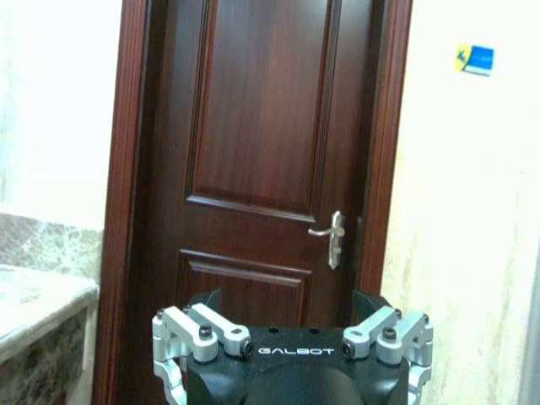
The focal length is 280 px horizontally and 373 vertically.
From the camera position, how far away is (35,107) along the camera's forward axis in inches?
30.30

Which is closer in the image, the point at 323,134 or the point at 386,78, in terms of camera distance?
the point at 386,78

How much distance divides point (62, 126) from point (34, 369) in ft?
1.572

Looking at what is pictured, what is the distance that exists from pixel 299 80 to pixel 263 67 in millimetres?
121

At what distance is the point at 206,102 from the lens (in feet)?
2.923

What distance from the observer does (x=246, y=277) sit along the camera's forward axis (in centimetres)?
90.3

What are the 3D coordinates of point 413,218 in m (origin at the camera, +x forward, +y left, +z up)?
(0.832, -0.420, -0.033)

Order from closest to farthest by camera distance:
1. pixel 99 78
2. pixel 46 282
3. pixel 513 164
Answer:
pixel 46 282
pixel 99 78
pixel 513 164

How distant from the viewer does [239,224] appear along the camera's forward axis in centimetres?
90.0

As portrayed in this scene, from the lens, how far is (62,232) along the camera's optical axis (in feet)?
2.501

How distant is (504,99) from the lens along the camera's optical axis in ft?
2.768

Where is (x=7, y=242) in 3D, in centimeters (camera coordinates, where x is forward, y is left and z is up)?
(75.3, 74.6, -8.0)

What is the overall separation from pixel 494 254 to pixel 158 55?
44.90 inches

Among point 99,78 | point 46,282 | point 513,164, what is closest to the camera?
point 46,282

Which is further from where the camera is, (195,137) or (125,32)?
(195,137)

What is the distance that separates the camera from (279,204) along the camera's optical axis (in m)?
0.907

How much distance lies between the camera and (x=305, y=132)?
35.76 inches

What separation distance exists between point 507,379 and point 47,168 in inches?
57.38

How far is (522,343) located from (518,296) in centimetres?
11.2

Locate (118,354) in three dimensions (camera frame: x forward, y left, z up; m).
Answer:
(0.791, 0.459, -0.330)

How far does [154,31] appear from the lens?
2.672 ft

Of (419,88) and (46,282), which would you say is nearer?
(46,282)

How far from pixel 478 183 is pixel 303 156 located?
542mm
